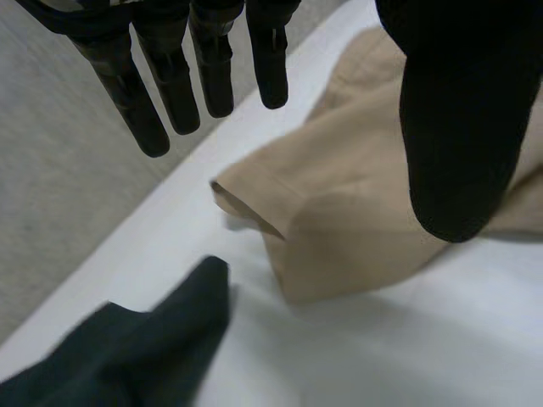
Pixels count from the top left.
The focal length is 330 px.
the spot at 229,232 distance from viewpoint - 34.3 centimetres
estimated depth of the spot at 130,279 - 41.1 centimetres
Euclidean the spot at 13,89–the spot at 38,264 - 27.0 centimetres
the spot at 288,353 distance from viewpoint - 21.0 centimetres
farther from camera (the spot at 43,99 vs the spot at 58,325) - The spot at 43,99
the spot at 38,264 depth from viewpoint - 52.7 centimetres
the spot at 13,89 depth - 48.9 centimetres
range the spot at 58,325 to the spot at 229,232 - 29.4 centimetres
